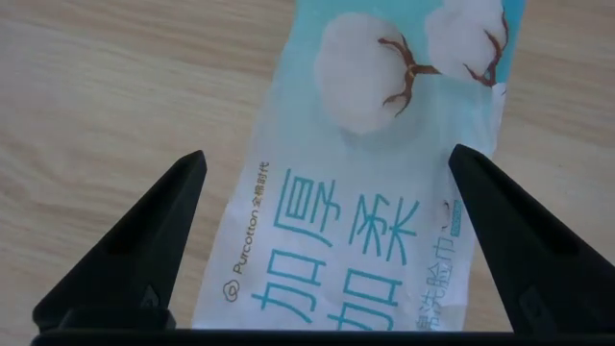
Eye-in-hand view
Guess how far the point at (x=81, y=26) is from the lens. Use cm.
Somewhere near 19.2 cm.
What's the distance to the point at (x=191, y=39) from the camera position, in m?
0.192 m or so.
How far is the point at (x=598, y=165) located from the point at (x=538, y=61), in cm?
It's about 7.1 cm.
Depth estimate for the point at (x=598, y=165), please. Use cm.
Maybe 18.4 cm.
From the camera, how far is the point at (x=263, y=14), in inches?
It's 7.6 in away.
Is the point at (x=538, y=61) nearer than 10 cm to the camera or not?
no
